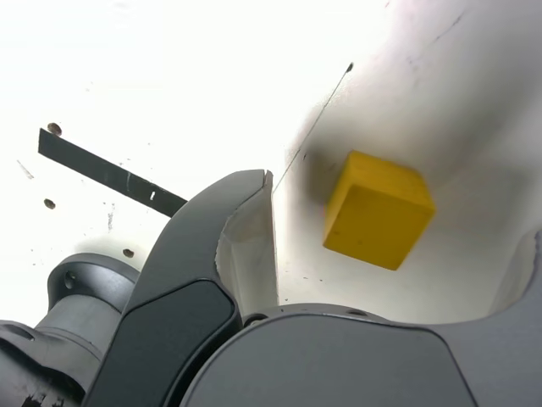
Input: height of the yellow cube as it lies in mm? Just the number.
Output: 40
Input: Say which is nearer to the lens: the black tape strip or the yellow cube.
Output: yellow cube
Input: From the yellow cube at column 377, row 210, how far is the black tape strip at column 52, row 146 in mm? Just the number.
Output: 206
